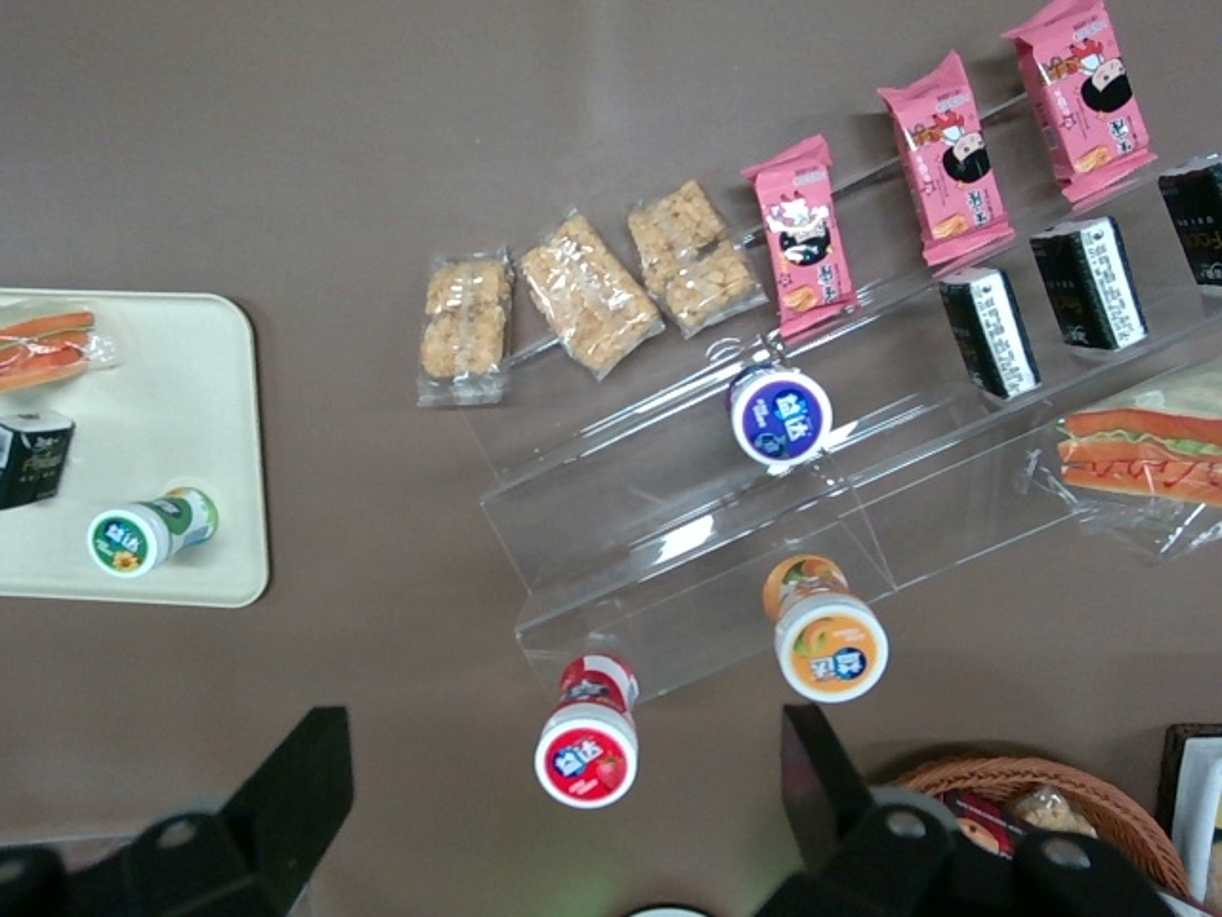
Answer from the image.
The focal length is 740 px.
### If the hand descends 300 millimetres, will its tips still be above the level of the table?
yes

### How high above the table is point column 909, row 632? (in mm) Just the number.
0

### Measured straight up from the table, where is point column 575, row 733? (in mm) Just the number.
231

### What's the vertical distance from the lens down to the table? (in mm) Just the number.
584

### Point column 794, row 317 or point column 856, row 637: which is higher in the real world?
point column 856, row 637

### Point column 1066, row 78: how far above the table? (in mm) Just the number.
66

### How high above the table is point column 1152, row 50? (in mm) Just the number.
0

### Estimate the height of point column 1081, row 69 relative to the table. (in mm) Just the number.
66

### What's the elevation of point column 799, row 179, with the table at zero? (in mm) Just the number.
66

